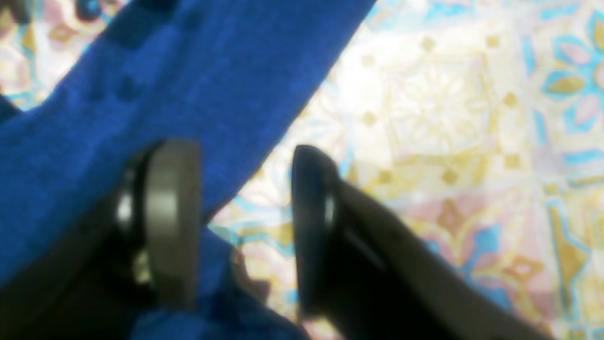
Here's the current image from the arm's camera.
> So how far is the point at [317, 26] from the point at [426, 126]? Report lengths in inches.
roughly 3.2 in
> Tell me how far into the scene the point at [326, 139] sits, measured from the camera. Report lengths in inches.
roughly 9.1 in
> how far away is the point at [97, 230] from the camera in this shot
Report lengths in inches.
roughly 3.0 in
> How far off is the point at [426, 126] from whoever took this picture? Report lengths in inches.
roughly 9.2 in
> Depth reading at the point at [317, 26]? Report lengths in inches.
roughly 9.4 in
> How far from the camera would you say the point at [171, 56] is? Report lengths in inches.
roughly 9.1 in
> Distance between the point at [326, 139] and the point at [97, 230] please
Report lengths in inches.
roughly 6.5 in
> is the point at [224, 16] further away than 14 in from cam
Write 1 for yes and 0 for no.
0
